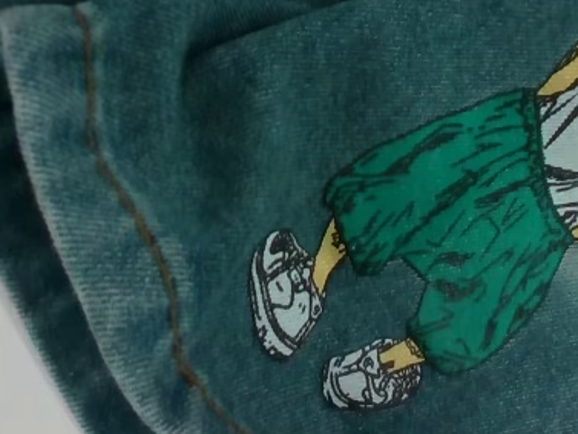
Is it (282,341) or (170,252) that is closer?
(170,252)

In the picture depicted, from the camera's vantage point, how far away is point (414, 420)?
0.673 ft

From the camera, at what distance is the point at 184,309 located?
172mm

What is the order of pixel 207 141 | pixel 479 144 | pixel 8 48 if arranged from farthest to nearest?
pixel 479 144 → pixel 207 141 → pixel 8 48

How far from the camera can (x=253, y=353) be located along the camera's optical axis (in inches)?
7.37

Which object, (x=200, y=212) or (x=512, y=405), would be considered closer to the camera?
(x=200, y=212)

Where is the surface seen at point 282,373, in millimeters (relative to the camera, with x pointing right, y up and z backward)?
(-1, -32, -191)

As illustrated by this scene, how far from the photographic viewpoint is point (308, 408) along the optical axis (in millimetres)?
193

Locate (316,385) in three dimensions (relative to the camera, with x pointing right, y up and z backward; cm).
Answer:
(0.6, -3.5, -19.4)

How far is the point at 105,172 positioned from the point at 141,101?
0.048 feet

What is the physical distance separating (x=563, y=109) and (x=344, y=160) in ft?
0.188

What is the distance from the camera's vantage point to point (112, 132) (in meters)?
0.164

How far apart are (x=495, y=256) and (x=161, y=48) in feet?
0.311

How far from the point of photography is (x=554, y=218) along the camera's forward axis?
22.4cm

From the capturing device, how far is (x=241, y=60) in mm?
175

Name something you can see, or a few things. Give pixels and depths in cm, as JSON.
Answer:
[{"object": "stitched hem", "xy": [108, 206], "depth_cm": 16.3}]

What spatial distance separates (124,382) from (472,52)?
9.8 cm

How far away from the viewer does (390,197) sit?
199 mm
